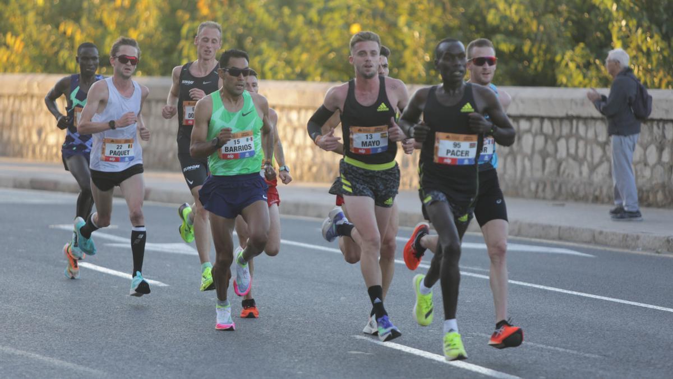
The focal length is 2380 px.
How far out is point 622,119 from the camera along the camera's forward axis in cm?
2744

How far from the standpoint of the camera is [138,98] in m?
18.4

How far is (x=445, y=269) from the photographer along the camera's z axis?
13.4 m

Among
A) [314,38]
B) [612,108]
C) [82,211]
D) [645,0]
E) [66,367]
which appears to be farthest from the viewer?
[314,38]

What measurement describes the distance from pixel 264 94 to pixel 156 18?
1624 centimetres

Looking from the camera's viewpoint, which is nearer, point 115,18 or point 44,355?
point 44,355

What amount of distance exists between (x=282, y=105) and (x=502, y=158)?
6322mm

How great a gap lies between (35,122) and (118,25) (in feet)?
29.3

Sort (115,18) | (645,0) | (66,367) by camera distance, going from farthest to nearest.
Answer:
(115,18) > (645,0) > (66,367)

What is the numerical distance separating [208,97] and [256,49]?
38.2m

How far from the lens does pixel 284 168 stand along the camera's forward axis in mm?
17078

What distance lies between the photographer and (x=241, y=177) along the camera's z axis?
1541 cm

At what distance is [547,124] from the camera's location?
106ft

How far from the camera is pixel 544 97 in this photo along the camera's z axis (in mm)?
32125

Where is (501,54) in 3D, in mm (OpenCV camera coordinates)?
(2987, -2434, 43094)

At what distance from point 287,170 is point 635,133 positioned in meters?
11.1

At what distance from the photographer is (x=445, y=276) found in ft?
44.0

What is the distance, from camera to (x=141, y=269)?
63.6ft

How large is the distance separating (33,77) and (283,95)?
10.7 metres

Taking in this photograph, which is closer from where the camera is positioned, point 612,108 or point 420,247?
point 420,247

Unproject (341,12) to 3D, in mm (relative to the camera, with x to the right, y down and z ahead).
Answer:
(89, -3283, 44281)

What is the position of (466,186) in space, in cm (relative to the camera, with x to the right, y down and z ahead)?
(76, -2, 1387)
